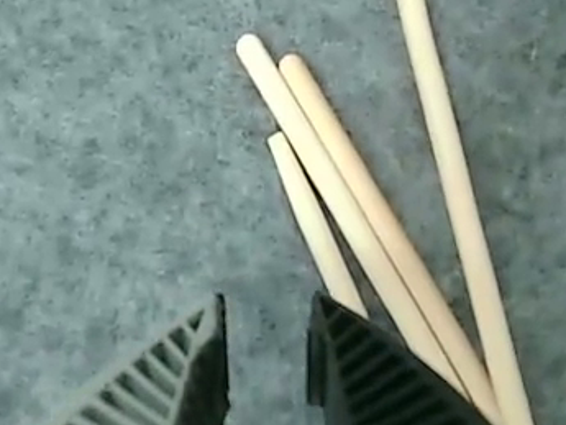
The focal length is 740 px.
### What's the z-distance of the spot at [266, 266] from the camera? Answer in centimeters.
15.7 centimeters

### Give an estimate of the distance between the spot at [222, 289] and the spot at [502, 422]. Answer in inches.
2.6 inches

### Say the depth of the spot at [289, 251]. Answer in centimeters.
15.7 centimeters

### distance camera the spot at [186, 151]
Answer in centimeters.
16.0 centimeters

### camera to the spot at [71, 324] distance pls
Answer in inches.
6.1 inches

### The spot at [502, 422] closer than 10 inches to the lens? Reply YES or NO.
YES

